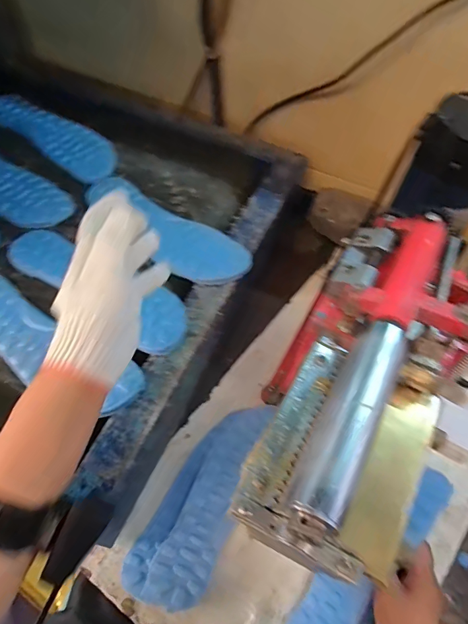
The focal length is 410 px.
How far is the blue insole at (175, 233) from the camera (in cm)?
54.3
